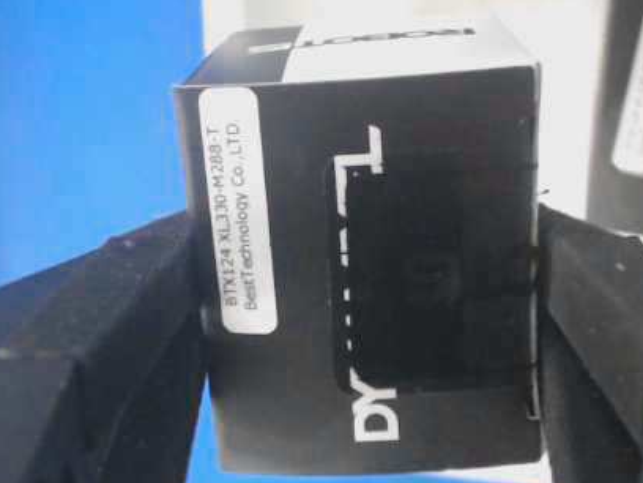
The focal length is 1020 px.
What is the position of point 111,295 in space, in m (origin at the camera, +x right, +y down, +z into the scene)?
(-0.023, 0.006, 0.111)

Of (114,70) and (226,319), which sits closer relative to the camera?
(226,319)

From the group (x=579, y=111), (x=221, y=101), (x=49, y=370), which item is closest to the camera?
(x=49, y=370)

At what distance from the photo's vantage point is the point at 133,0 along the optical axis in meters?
0.286

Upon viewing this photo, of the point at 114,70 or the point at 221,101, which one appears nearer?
the point at 221,101

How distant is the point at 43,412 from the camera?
0.086 m

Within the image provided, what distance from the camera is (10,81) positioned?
303mm

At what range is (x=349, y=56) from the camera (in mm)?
130

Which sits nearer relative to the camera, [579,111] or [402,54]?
[402,54]

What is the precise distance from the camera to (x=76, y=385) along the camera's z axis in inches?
3.67

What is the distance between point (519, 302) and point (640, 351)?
0.091 feet

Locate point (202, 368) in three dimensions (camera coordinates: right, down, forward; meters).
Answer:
(-0.017, 0.018, 0.146)

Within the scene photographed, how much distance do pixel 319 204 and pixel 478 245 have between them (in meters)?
0.020

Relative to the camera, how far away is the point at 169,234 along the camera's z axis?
134 millimetres

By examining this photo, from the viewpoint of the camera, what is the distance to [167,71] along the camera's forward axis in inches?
11.53

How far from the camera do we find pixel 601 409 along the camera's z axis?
0.125 m

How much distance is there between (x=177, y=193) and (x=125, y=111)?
0.094ft

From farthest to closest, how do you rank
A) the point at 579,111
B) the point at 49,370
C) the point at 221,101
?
the point at 579,111
the point at 221,101
the point at 49,370

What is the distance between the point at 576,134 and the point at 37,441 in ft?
0.660

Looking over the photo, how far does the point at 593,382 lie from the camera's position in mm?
131

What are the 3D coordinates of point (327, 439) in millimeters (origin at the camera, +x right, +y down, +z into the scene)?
(1, 26, 135)

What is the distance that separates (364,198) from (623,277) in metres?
0.031

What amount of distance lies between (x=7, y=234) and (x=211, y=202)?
0.217 meters
